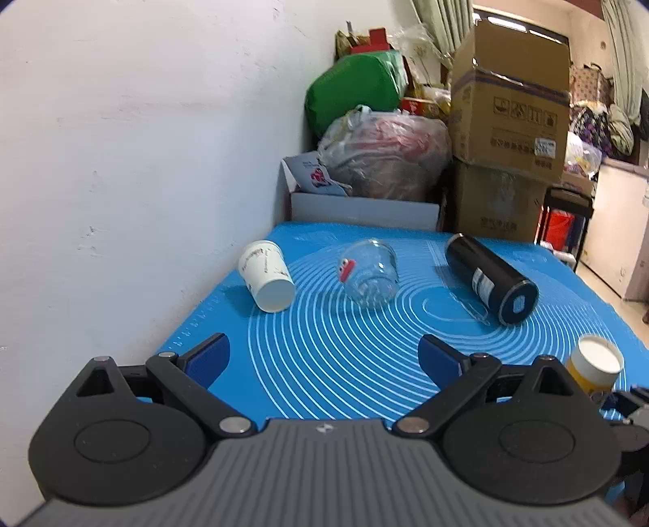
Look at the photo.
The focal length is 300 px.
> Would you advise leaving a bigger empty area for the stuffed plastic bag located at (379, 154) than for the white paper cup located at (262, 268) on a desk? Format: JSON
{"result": "yes"}
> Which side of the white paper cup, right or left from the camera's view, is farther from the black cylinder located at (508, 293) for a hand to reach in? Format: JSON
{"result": "left"}
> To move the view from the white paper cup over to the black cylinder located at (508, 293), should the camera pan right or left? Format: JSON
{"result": "right"}
